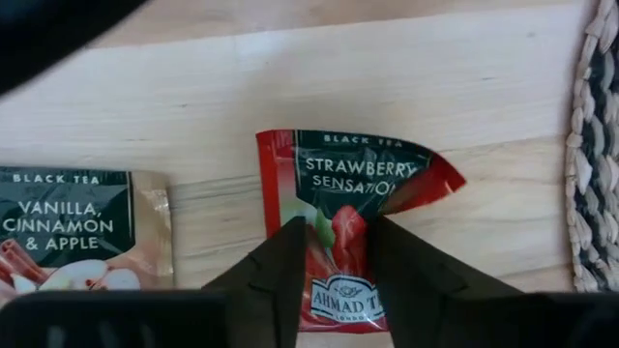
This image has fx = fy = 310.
<question>The point at <120, 284> and the point at <329, 127>: distance (inches)?</question>
<answer>3 inches.</answer>
<question>How far from the camera would you say the red tea sachet @ <353, 209> is (inches)?</question>
<answer>4 inches.</answer>
<question>distance the red tea sachet @ <353, 209> and the point at <349, 292>
[inches]</question>
<answer>1 inch.</answer>
<question>Could you estimate how far the point at <209, 182> is from the camera (inches)?</question>
<answer>4 inches.</answer>
<question>Depth to the point at <349, 292>, please. [inches]</question>
<answer>4 inches.</answer>
<question>Straight-line distance, the point at <449, 177> to the point at <209, 182> (inches)?</question>
<answer>3 inches.</answer>
<question>Estimate the distance from the camera to the point at <335, 194>. [inches]</question>
<answer>4 inches.</answer>
<question>Is the separation between the point at <120, 284> and the camera under 9.9 inches?</question>
<answer>Yes.</answer>
